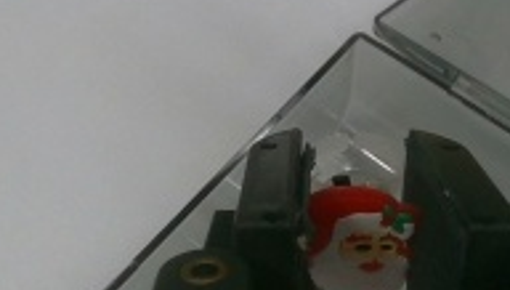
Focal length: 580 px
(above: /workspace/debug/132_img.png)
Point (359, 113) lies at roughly 18 centimetres from the camera.
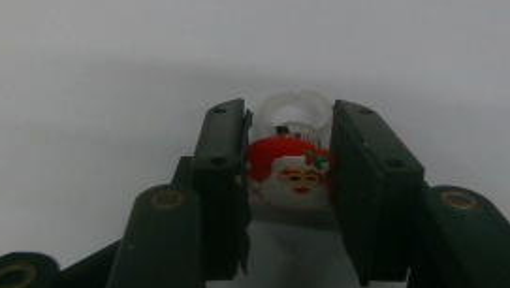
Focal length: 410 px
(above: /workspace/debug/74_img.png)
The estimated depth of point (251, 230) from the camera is 11 centimetres.
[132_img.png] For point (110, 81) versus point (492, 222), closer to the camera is point (492, 222).
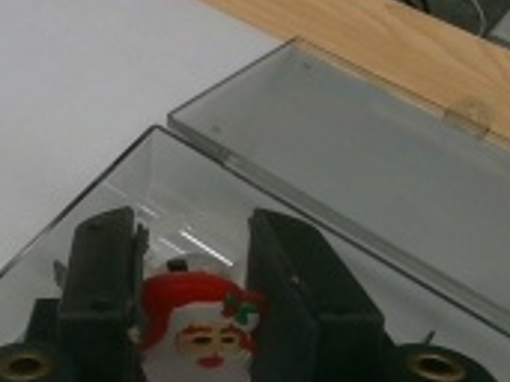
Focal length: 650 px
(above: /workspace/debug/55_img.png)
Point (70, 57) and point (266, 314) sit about 26 centimetres from each other.
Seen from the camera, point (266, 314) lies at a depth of 9 centimetres.
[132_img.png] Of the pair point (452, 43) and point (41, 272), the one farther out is point (452, 43).
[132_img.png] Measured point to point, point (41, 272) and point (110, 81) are 7 centimetres apart.
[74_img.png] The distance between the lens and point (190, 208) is 7 centimetres.
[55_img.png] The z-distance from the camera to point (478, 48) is 40 centimetres.
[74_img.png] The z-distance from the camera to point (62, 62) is 13 centimetres.
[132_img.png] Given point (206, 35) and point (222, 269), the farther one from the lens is point (206, 35).
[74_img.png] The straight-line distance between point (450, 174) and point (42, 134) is 12 centimetres.
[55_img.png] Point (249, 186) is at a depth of 24 centimetres.
